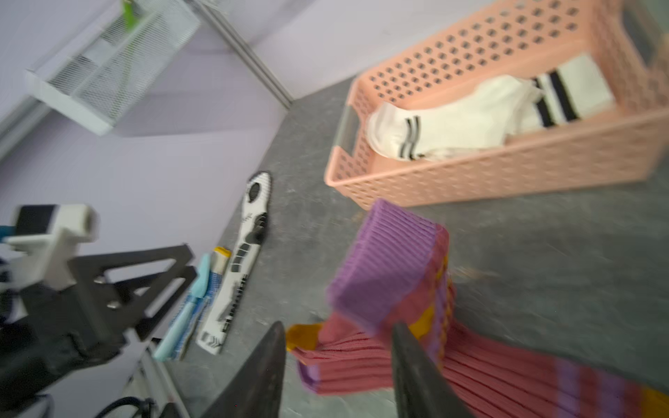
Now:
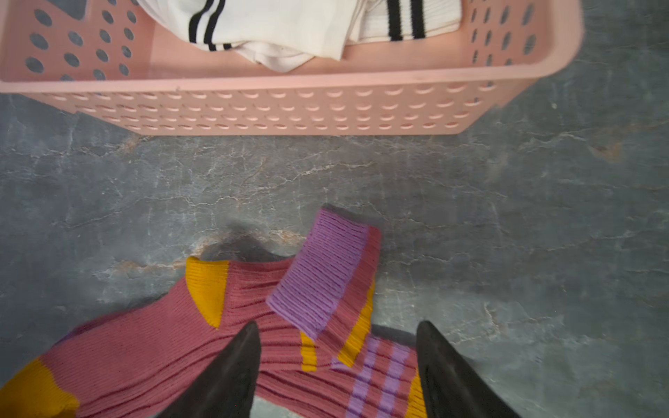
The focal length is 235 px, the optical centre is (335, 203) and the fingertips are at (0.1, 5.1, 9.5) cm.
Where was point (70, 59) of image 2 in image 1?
[348, 173]
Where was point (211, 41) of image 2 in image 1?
[412, 154]
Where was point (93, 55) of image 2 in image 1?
[354, 171]
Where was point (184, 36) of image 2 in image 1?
[395, 156]
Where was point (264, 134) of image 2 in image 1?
[442, 202]
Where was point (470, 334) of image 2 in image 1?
out of view
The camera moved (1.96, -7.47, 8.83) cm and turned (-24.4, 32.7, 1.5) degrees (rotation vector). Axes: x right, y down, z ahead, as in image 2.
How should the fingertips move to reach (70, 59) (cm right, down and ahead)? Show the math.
In image 1: (348, 173)
Lens distortion: small
Corrected for the turn = (348, 173) rotated by (24.4, -32.7, -1.5) degrees = (185, 41)
Parallax in x = 185 - 70 = 115 px
Pixels from centre = 185 - 335 = -150 px
Depth = (focal length * move right - pixels from centre * move ahead) / parallax = (235 * 1.96 - (-150) * 8.83) / 115 = (460.6 - (-1324.5)) / 115 = 1785.1 / 115 = 15.5 cm
Right of the camera ≈ -17.6 cm
Down from the camera ≈ -8.9 cm
From the fingertips = (right, down, depth) - fingertips = (-17.6, -8.9, 15.5) - (0.1, 5.1, 9.5) = (-17.7, -14.0, 6.0) cm
Between the fingers? no
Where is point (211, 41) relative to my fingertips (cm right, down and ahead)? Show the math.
In image 1: (412, 154)
Lens distortion: small
Corrected for the turn = (412, 154) rotated by (24.4, -32.7, -1.5) degrees = (270, 30)
Parallax in x = 270 - 211 = 59 px
Pixels from centre = 270 - 335 = -65 px
Depth = (focal length * move right - pixels from centre * move ahead) / parallax = (235 * 1.96 - (-65) * 8.83) / 59 = (460.6 - (-573.95)) / 59 = 1034.55 / 59 = 17.5 cm
Right of the camera ≈ -9.3 cm
Down from the camera ≈ -11.2 cm
From the fingertips = (right, down, depth) - fingertips = (-9.3, -11.2, 17.5) - (0.1, 5.1, 9.5) = (-9.4, -16.3, 8.0) cm
Between the fingers? no
